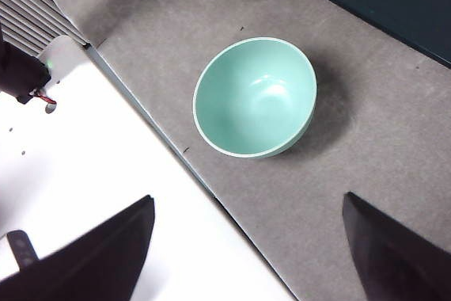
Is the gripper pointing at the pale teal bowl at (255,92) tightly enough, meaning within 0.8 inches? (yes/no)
No.
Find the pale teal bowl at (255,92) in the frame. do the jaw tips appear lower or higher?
Lower.
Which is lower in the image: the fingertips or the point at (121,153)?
The fingertips.
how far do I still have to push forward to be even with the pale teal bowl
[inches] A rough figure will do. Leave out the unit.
10
